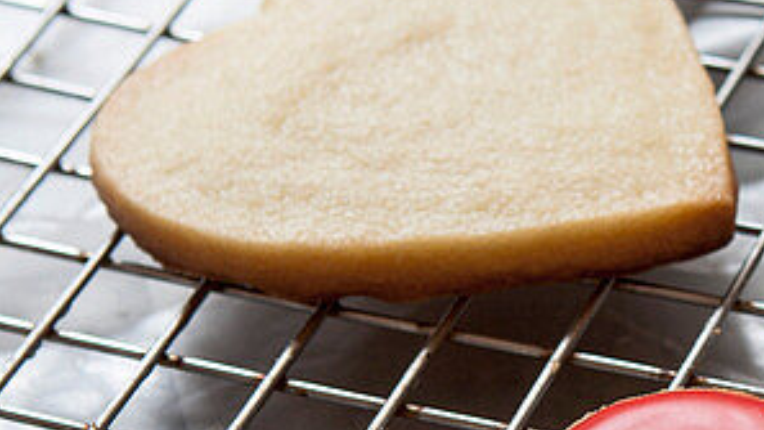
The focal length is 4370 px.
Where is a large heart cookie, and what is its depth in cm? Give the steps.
Pixel: (428, 119)
Edges: (93, 153), (711, 91)
Apparent size = √((711 − 93)² + (153 − 91)²) = 621 px
Physical size ≈ 7.4 cm
Depth = focal length × physical size ÷ apparent size = 4370 × 7.4 ÷ 621 = 52.1 cm
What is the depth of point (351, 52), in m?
0.53
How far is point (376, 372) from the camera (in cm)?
52.4
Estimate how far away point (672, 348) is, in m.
0.53
